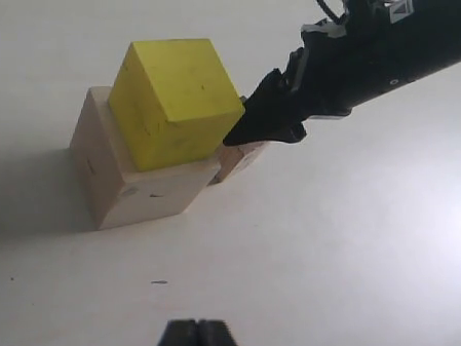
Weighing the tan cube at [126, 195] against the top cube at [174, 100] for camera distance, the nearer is the top cube.
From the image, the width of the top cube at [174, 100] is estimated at 0.080 meters.
